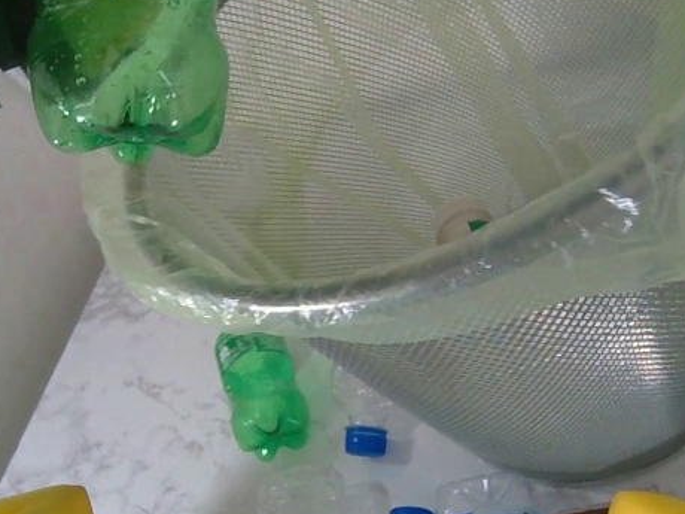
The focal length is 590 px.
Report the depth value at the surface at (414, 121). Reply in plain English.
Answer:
From the viewpoint of this photo, the surface at (414, 121) is 15.3 inches away.
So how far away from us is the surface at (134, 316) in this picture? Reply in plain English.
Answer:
Relative to the camera, the surface at (134, 316) sits at a depth of 26.9 inches.
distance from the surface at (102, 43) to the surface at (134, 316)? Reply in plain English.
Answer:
The segment joining the surface at (102, 43) and the surface at (134, 316) has a length of 21.7 inches.
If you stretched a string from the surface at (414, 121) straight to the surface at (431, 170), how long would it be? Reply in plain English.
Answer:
Measured in 3D, the distance from the surface at (414, 121) to the surface at (431, 170) is 1.7 inches.
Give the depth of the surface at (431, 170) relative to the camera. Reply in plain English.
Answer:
The surface at (431, 170) sits 16.4 inches from the camera.
